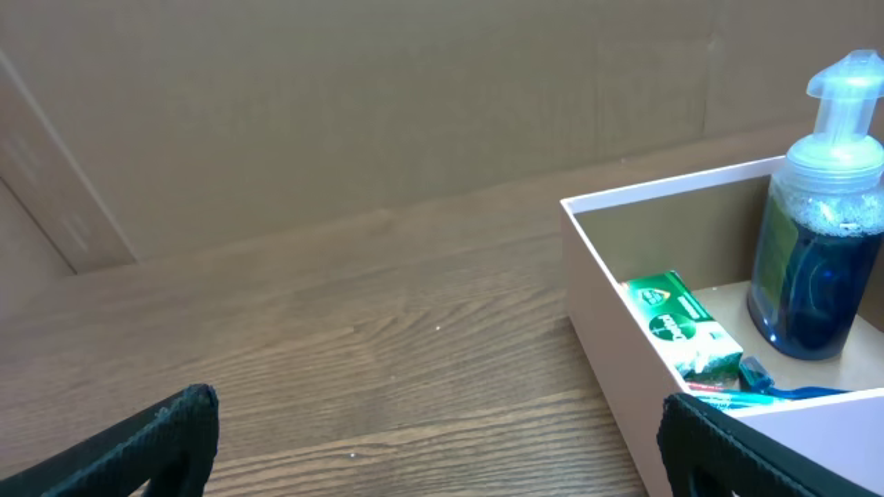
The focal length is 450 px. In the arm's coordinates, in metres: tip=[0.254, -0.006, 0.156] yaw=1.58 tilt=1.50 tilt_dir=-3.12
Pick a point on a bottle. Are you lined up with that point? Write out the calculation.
Bottle: at (823, 209)
Where the gripper would land if lowered vertically: below the image
Offset right in the image ≈ 0.198 m
Offset up in the image ≈ 0.153 m
Image right, in the arm's axes = (cos(yaw), sin(yaw)) = (cos(1.58), sin(1.58)) = (-0.009, 1.000)
Image up, in the arm's axes = (-sin(yaw), cos(yaw)) = (-1.000, -0.009)
Move = offset right × image right + offset up × image up = 0.198 × (-0.009, 1.000) + 0.153 × (-1.000, -0.009) = (-0.155, 0.197) m
New position = tip + move = (0.254, -0.006) + (-0.155, 0.197) = (0.099, 0.191) m
Length of the move = √((-0.155)² + 0.197²) = 0.251 m
Lined up (within 0.02 m)? 0.251 ≥ 0.02, so no
